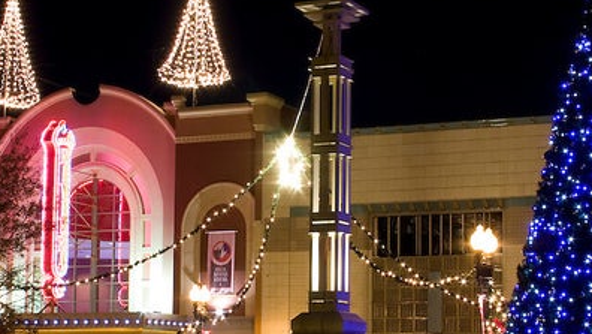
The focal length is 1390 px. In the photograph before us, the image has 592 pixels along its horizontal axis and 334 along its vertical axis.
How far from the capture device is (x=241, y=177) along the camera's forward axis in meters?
58.9

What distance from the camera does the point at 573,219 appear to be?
25.5 metres

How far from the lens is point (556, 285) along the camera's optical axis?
2527 cm

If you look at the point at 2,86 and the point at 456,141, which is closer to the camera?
the point at 456,141

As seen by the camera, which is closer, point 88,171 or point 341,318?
point 341,318

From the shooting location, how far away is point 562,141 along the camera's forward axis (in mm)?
26135

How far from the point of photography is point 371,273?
2236 inches

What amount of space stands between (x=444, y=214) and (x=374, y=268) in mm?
3816

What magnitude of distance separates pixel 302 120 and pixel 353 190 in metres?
5.71

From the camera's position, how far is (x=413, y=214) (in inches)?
2223

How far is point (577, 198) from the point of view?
2559 cm

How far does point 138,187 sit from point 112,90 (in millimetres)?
4513

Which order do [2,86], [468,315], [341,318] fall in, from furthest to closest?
[2,86], [468,315], [341,318]

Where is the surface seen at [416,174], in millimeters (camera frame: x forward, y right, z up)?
(56267, 4848, -303)

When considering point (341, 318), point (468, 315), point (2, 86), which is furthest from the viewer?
point (2, 86)

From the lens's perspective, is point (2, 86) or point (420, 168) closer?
point (420, 168)

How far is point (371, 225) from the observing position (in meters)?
57.1

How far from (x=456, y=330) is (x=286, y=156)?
9.75 meters

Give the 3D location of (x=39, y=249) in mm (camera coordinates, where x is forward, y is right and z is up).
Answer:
(59948, -11058, -3544)

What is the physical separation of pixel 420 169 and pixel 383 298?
5419 millimetres

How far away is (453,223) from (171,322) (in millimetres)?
12345

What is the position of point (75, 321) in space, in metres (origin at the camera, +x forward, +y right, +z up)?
(58.10, -9.23, -6.44)

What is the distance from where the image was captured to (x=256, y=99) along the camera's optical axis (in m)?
58.3
